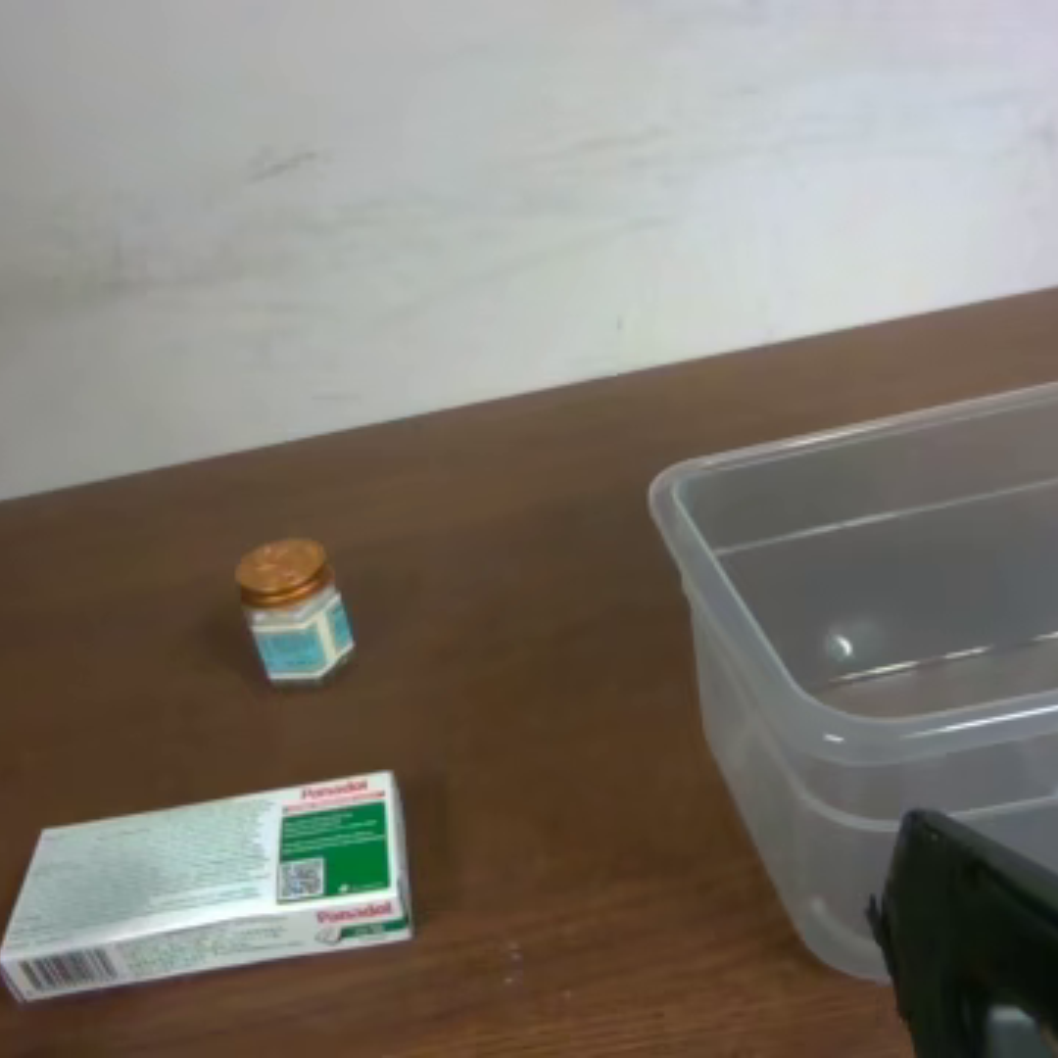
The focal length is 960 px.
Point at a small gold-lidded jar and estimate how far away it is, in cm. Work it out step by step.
Pixel: (289, 586)
Opposite edges: (275, 541), (315, 683)
Size in pixels = sqrt((315 - 275)^2 + (683 - 541)^2) = 148 px
Actual size: about 6.2 cm
Distance from the camera = focal length * actual size / size in pixels = 960 * 6.2 / 148 = 40.2 cm
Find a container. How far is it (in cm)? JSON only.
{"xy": [1027, 586], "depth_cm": 32.4}
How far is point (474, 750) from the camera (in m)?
0.356
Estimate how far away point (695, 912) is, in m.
0.281
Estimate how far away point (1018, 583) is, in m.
0.323
